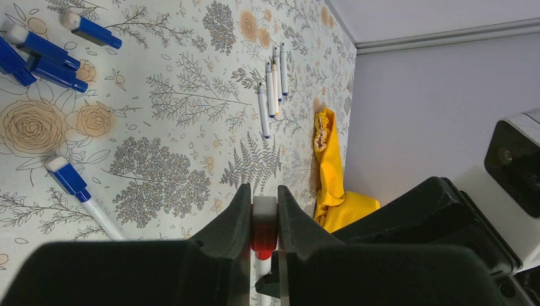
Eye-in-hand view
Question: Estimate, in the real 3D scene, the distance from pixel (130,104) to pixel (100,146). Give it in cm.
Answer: ~4.7 centimetres

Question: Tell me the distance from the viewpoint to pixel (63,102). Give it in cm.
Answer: ~20.9 centimetres

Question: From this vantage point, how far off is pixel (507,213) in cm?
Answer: ~15.6 centimetres

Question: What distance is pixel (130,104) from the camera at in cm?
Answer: ~25.3 centimetres

